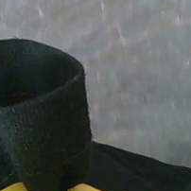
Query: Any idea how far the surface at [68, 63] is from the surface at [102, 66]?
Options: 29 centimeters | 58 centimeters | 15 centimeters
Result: 29 centimeters
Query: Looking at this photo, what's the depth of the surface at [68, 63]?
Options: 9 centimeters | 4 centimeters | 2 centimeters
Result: 9 centimeters
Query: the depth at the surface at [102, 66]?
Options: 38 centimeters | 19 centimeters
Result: 38 centimeters
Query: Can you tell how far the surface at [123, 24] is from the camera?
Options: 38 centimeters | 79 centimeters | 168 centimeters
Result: 38 centimeters
